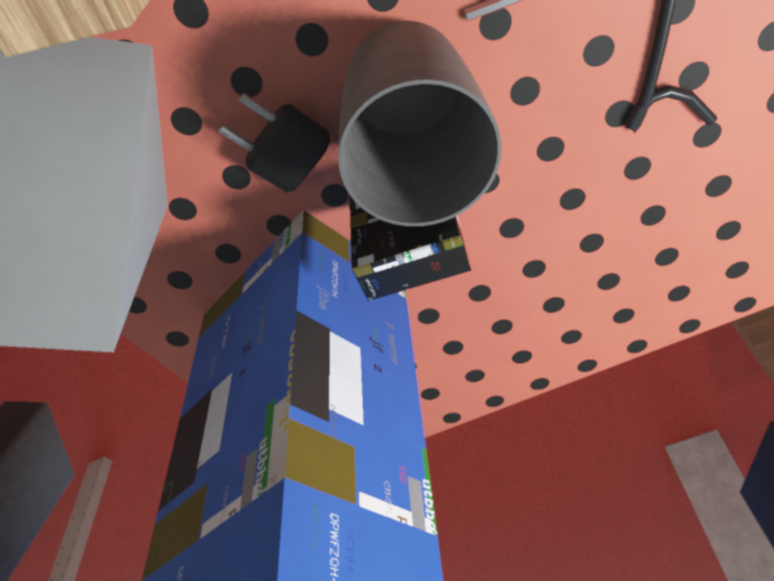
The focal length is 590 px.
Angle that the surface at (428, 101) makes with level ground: 0°
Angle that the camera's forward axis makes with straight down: 42°
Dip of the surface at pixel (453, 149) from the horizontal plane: 86°
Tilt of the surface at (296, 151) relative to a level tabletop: 1°
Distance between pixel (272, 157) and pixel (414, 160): 6.6 cm
